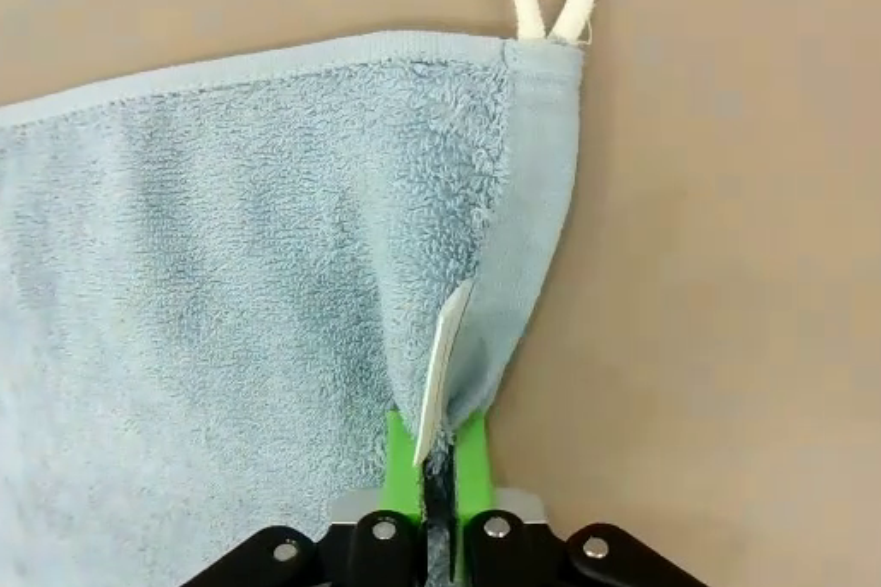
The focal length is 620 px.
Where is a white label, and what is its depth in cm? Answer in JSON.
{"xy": [443, 348], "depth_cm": 12.7}
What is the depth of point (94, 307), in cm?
16.7
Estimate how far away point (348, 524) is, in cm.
10.9
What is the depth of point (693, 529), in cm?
15.6
